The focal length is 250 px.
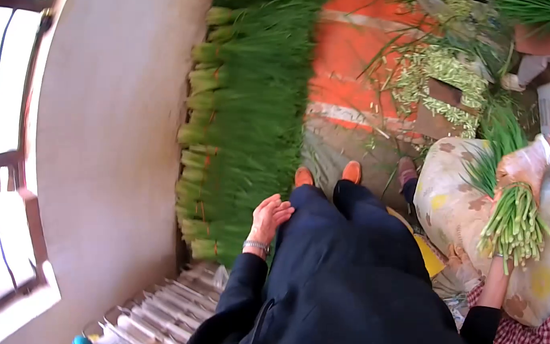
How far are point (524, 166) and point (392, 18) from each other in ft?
3.656

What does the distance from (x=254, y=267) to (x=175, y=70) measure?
3.361 ft

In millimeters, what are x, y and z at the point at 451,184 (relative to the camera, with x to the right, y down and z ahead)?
(577, 32, 656)

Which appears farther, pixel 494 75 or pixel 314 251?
pixel 494 75

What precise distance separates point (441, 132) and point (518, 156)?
2.473 ft

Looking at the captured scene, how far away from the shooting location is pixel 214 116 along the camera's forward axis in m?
1.201

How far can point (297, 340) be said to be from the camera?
0.169 m

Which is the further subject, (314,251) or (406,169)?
(406,169)

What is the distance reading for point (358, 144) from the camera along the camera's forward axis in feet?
3.909

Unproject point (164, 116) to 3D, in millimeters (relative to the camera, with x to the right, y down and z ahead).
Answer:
(-528, -268, 1064)

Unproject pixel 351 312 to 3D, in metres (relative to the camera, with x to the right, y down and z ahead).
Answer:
(0.069, 0.128, 0.191)

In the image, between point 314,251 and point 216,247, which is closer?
point 314,251

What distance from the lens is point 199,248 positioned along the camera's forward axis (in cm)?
118.0

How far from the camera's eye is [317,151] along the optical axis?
1.228 meters

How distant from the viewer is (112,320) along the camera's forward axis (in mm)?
600

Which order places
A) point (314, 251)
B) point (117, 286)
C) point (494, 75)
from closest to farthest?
point (314, 251) → point (117, 286) → point (494, 75)

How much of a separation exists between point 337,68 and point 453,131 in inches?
25.91

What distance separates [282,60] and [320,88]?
25.0 cm

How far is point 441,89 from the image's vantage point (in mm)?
889

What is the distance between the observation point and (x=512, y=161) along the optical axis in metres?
0.319

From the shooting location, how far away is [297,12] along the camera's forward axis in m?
1.010

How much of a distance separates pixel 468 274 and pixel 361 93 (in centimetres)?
96.6

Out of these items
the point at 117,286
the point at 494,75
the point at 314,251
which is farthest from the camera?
the point at 494,75
